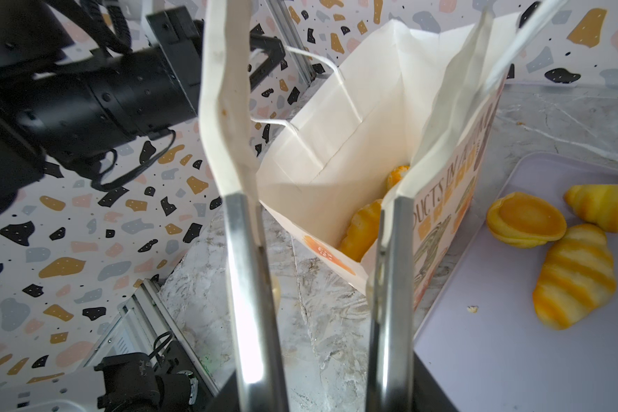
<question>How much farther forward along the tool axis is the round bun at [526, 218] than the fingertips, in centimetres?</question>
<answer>19.7 cm ahead.</answer>
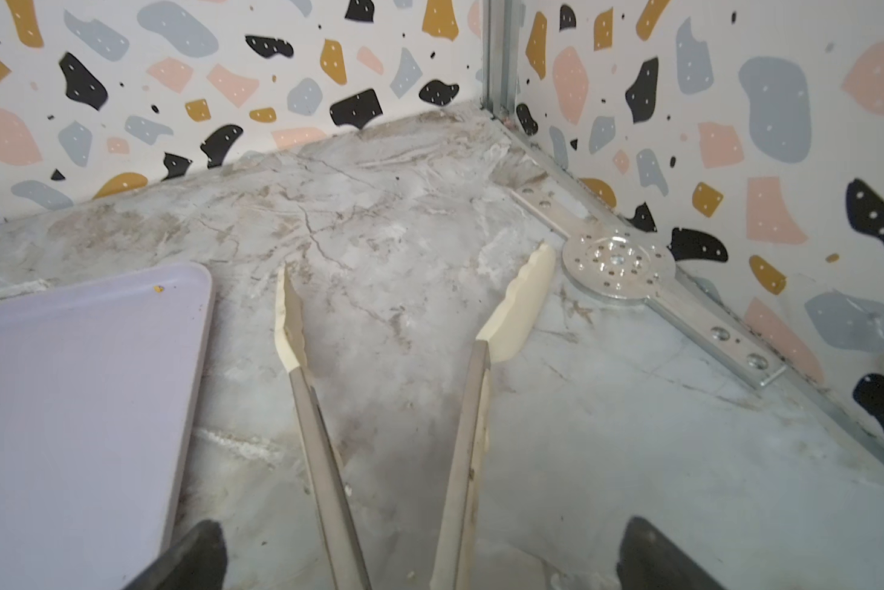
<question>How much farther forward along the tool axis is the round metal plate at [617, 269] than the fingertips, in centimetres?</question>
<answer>17.5 cm ahead.</answer>
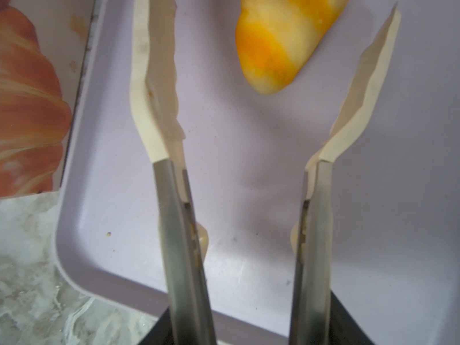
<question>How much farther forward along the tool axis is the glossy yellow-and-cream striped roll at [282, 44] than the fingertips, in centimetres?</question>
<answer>5.5 cm ahead.</answer>
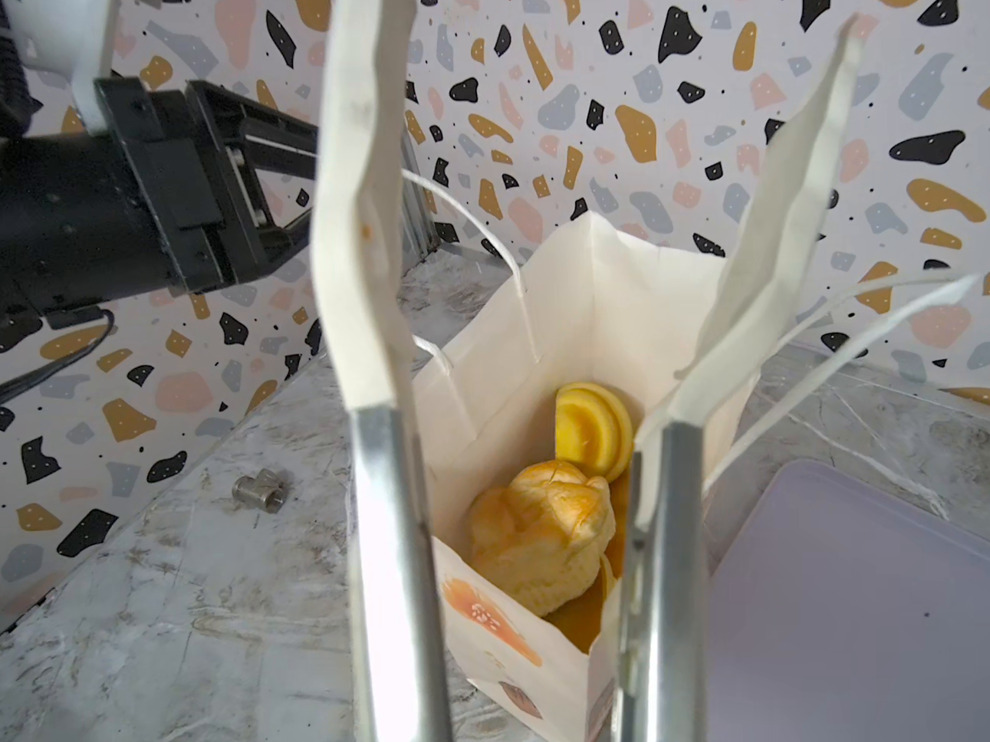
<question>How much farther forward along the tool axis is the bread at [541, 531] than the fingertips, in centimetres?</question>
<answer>16.3 cm ahead.</answer>
